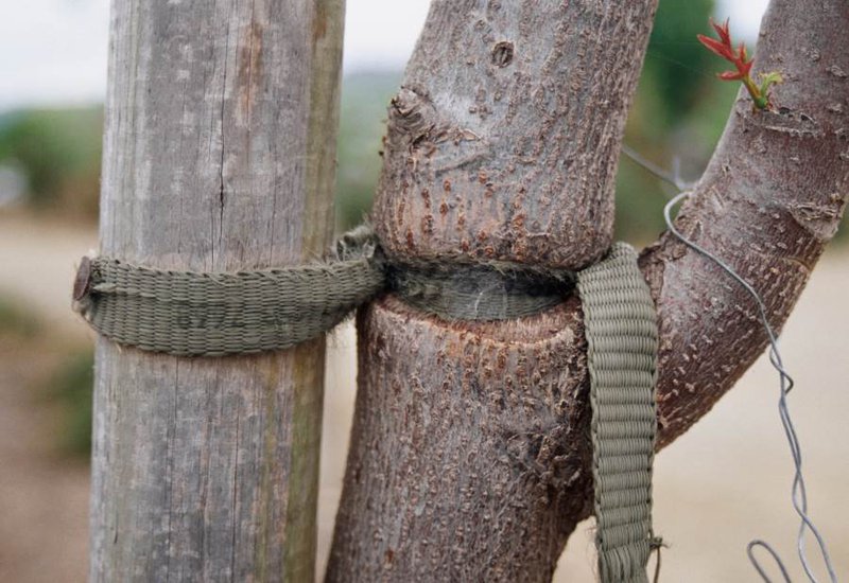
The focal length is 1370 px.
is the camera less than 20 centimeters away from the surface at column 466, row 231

No

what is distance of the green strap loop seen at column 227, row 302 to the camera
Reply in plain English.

Relative to the camera, the green strap loop seen at column 227, row 302 sits at a depth of 41.9 centimeters.

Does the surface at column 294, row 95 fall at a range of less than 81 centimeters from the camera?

Yes

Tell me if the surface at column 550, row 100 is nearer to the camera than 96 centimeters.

Yes

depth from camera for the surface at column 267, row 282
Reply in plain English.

Judging by eye, the surface at column 267, row 282 is 42.3 centimeters from the camera.

